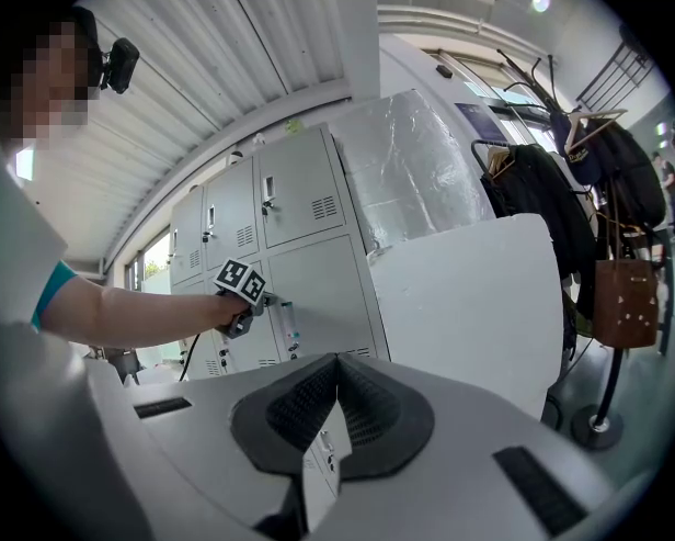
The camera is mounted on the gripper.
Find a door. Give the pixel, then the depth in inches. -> (x=319, y=291), 18.0 inches
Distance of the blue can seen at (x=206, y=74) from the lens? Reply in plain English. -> I can't answer that: there isn't a blue can in the photo.
